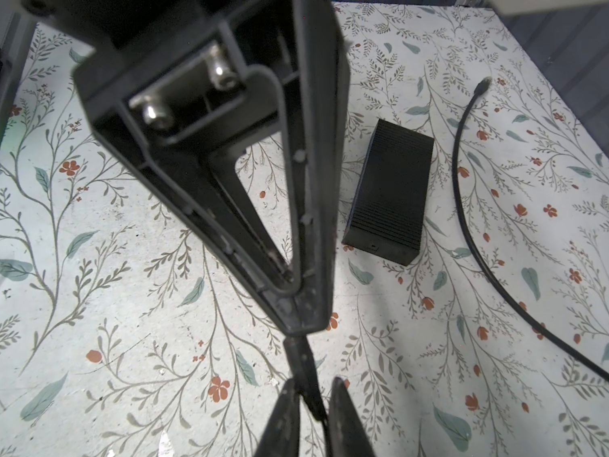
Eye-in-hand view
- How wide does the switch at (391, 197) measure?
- about 6.8 cm
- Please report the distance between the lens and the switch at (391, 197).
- about 26.1 cm
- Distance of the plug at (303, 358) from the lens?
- about 8.8 cm
